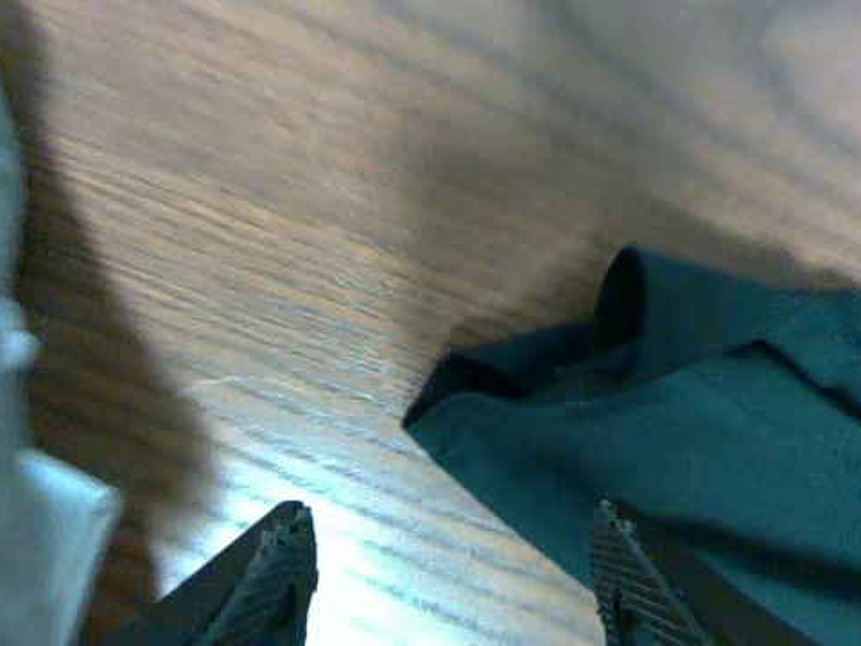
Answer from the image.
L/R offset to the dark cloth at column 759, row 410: 9.7 centimeters to the right
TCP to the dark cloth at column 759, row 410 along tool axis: 8.2 centimeters
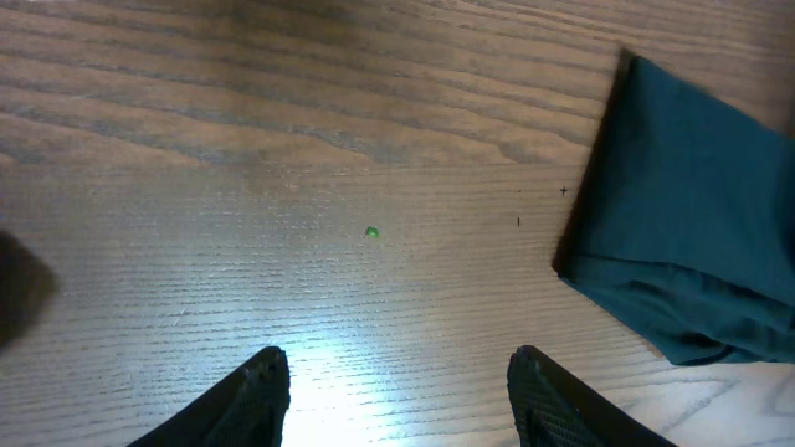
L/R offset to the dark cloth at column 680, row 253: 19.8 centimeters to the right
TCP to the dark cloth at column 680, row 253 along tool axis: 17.5 centimeters
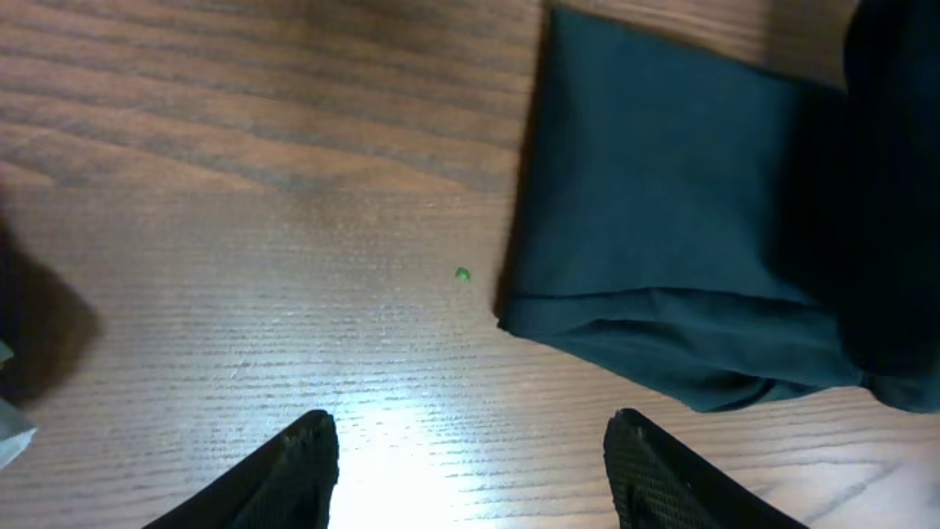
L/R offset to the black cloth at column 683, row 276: 11.3 centimeters to the right
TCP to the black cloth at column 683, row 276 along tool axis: 15.7 centimeters
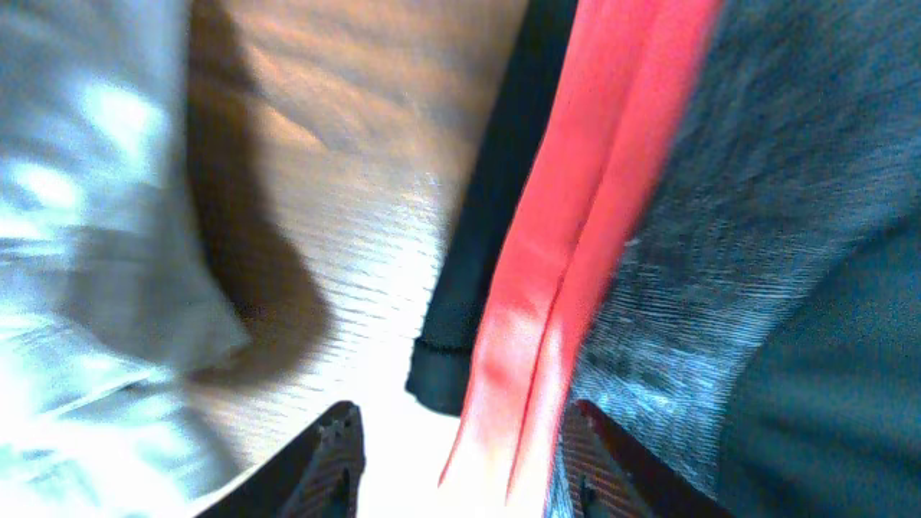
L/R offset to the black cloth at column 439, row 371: 0.7 centimeters to the left
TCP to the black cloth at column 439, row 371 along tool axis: 4.6 centimeters
